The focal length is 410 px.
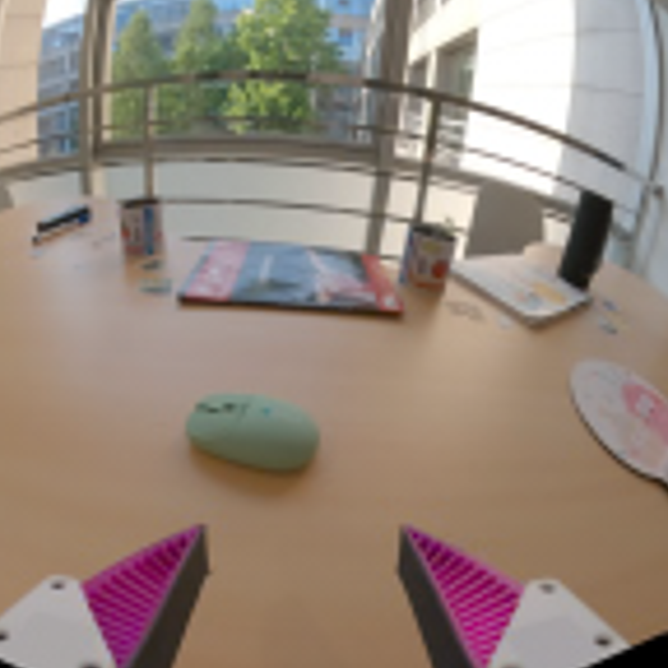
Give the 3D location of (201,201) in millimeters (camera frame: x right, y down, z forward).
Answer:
(-624, -658, 1831)

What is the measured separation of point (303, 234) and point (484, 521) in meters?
1.81

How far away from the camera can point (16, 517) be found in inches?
7.88

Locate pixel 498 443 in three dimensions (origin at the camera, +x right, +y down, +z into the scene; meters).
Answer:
(0.150, 0.094, 0.336)

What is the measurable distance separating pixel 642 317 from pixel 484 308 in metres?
0.50

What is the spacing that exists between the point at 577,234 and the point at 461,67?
4.653ft

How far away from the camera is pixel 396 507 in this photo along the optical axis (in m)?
0.27

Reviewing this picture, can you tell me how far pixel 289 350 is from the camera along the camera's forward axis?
415 millimetres

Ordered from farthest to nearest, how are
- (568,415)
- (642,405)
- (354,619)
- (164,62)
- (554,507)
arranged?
1. (164,62)
2. (642,405)
3. (568,415)
4. (554,507)
5. (354,619)

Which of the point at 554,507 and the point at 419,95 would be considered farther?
the point at 419,95

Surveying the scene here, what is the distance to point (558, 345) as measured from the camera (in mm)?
511

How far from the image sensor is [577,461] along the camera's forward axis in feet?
1.06

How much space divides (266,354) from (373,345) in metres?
0.12

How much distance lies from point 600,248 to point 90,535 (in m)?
0.94

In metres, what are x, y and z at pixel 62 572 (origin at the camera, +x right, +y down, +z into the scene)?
(-0.171, 0.146, 0.179)

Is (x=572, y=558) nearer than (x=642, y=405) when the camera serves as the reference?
Yes

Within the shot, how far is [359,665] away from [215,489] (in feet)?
0.51

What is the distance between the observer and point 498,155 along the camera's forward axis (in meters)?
1.70

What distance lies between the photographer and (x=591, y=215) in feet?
2.23

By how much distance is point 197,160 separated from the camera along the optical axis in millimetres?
1740

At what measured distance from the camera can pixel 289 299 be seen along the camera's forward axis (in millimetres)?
493

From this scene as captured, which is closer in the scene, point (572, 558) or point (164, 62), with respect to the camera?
point (572, 558)

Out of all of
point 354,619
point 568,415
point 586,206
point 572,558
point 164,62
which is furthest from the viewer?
point 164,62
